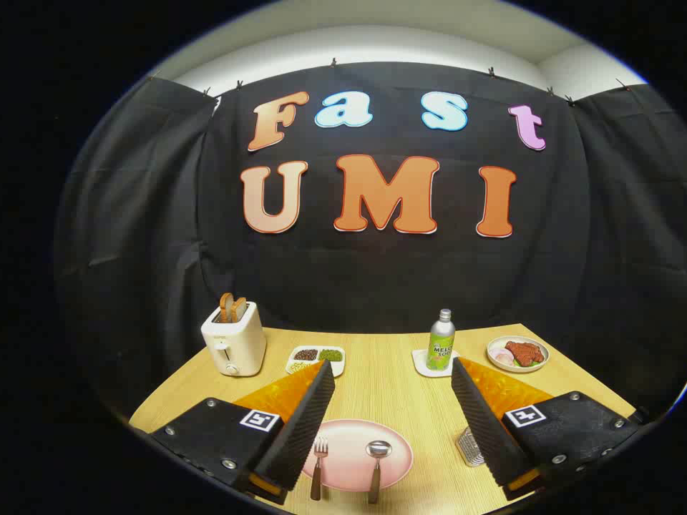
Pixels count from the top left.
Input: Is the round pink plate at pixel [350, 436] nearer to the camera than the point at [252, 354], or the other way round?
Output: the round pink plate at pixel [350, 436]
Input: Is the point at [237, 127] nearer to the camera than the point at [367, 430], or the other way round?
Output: the point at [367, 430]
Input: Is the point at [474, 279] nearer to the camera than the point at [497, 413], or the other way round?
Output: the point at [497, 413]
